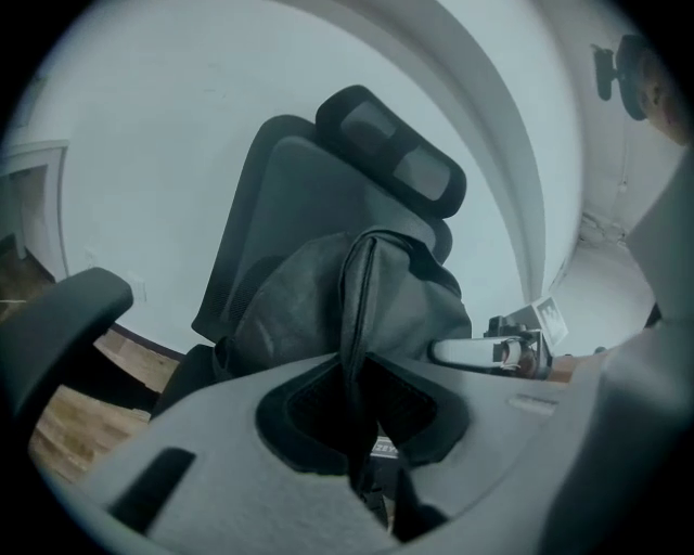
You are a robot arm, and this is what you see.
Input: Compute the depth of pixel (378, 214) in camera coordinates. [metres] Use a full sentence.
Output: In camera coordinates, pixel (378, 214) has a depth of 0.378 m.
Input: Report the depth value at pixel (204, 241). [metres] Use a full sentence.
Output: The depth of pixel (204, 241) is 0.277 m.
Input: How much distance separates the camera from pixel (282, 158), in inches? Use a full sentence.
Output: From the viewpoint of this photo, pixel (282, 158) is 11.1 in away.
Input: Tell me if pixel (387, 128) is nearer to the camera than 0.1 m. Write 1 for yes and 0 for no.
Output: 0
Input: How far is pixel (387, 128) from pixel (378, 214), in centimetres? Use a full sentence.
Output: The distance of pixel (387, 128) from pixel (378, 214) is about 21.3 cm.
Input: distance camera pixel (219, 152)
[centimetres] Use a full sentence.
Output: Pixel (219, 152) has a depth from the camera of 23.7 cm.
